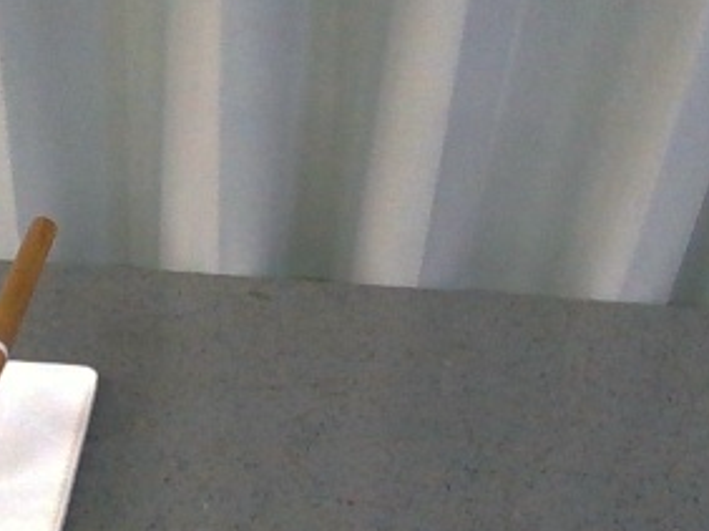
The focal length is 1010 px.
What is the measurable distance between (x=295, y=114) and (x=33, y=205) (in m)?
0.189

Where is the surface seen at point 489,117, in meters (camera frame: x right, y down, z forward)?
(0.086, -0.096, 0.686)

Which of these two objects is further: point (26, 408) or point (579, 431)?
point (579, 431)

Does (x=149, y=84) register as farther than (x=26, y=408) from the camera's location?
Yes

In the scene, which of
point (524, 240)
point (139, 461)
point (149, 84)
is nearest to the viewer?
point (139, 461)

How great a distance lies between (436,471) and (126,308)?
24.2 centimetres

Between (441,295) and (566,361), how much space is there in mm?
103

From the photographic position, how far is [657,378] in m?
0.668

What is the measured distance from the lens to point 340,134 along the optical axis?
694mm

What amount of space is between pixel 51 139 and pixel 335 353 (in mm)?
238

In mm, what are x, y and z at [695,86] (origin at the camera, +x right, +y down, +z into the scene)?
(209, -110, 673)

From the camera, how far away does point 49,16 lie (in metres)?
0.625

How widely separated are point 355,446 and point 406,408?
0.169 feet

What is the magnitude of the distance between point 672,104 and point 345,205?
218mm

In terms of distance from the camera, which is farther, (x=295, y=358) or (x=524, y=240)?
(x=524, y=240)

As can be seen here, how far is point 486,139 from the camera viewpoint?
69.5 centimetres

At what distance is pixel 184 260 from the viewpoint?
713 millimetres

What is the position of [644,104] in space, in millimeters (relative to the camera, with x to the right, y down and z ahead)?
(184, -103, 691)

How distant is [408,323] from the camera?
0.692m

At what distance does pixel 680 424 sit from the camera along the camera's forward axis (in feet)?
2.045

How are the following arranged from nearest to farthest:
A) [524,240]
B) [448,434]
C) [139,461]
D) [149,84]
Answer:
[139,461] → [448,434] → [149,84] → [524,240]

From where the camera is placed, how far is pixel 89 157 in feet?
2.242

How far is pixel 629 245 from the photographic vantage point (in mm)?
729
